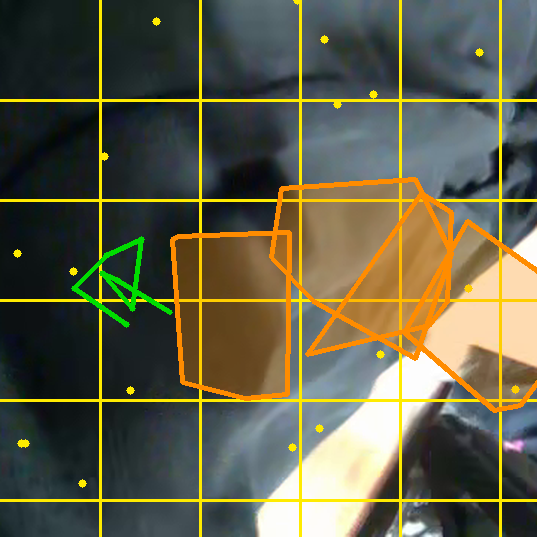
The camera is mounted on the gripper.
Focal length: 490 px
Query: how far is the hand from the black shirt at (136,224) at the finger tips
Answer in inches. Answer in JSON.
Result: {"answer_in": 2.0}
